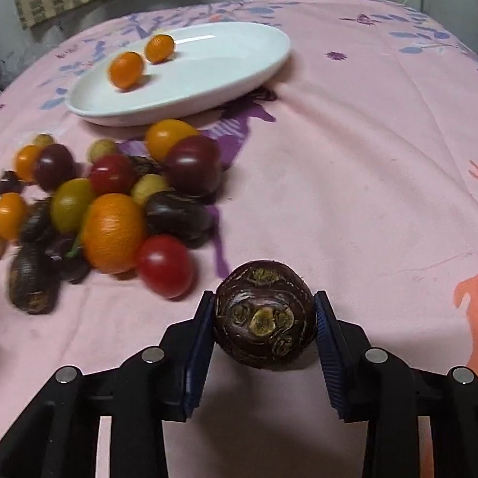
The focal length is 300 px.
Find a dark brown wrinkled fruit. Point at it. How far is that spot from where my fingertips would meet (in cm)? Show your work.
Where the fingertips would meet: pixel (268, 306), depth ≈ 12.9 cm
Dark brown wrinkled fruit: pixel (265, 310), depth ≈ 10.4 cm
Forward = object depth - fingertip depth = 10.4 - 12.9 = -2.5 cm
Right of the fingertips ≈ -0.1 cm
Down from the fingertips ≈ -0.6 cm
Straight-line distance = √(forward² + right² + down²) = √((-2.5)² + (-0.1)² + (-0.6)²) = 2.6 cm
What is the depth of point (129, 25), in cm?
50.3
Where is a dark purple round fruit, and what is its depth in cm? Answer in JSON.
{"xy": [55, 165], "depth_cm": 18.6}
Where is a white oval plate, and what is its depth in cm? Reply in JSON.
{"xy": [219, 62], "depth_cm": 31.5}
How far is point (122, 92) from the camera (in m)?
0.294
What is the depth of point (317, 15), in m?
0.434
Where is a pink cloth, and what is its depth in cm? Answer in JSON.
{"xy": [354, 181], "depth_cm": 18.5}
